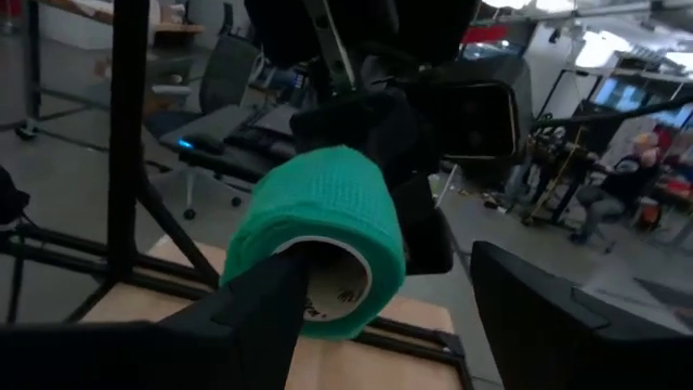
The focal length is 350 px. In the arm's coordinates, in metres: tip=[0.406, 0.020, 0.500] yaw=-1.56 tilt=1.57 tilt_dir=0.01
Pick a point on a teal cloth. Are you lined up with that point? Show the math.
Teal cloth: at (321, 196)
Spot straight below the gripper: (382, 256)
Gap right in the picture ≈ -0.024 m
Gap up in the picture ≈ -0.002 m
Picture right, in the arm's axes = (cos(yaw), sin(yaw)) = (cos(-1.56), sin(-1.56)) = (0.011, -1.000)
Picture up, in the arm's axes = (-sin(yaw), cos(yaw)) = (1.000, 0.011)
Move = gap right × picture right + gap up × picture up = -0.024 × (0.011, -1.000) + (-0.002) × (1.000, 0.011) = (-0.002, 0.024) m
New position = tip + move = (0.406, 0.020) + (-0.002, 0.024) = (0.404, 0.044) m
Distance to move = √((-0.002)² + 0.024²) = 0.024 m
Lined up (within 0.02 m)? 0.024 ≥ 0.02, so no
